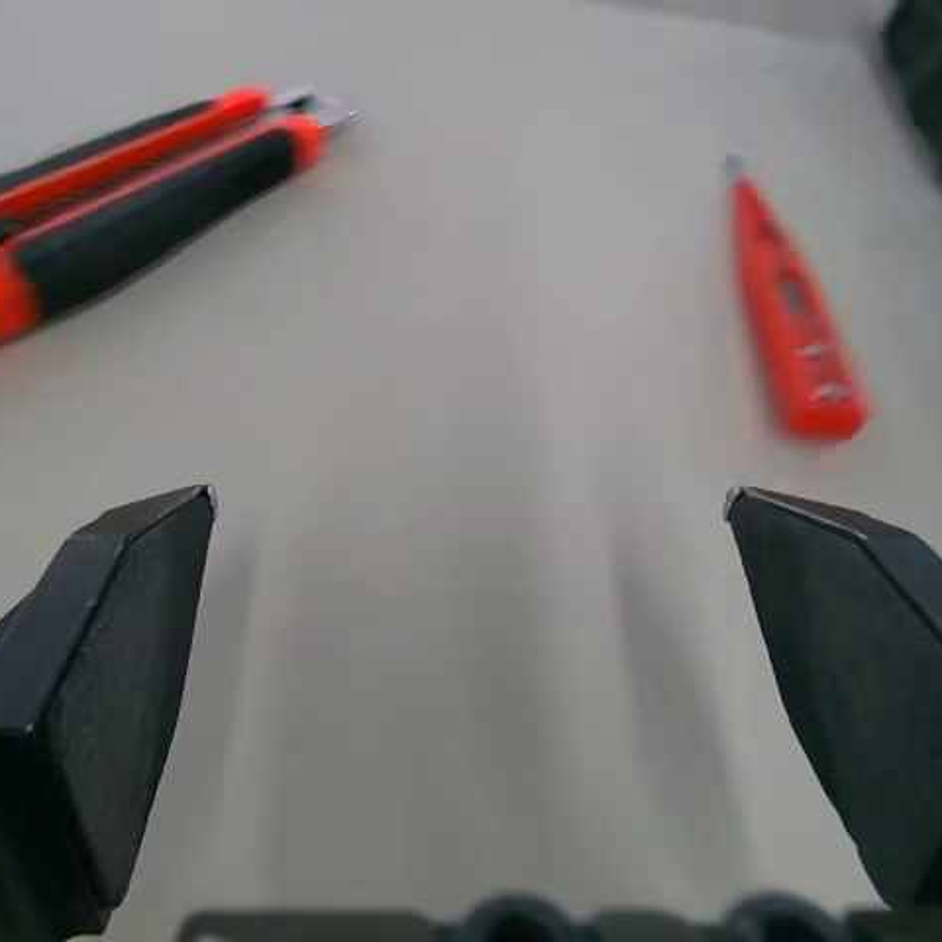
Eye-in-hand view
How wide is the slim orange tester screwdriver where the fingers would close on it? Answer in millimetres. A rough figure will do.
My estimate is 19mm.

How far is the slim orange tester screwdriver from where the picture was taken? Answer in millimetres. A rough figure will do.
Approximately 177mm.

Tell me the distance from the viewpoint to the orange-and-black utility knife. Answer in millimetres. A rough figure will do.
Estimated at 158mm.

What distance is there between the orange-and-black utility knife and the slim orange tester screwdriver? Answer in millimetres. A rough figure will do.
Close to 164mm.

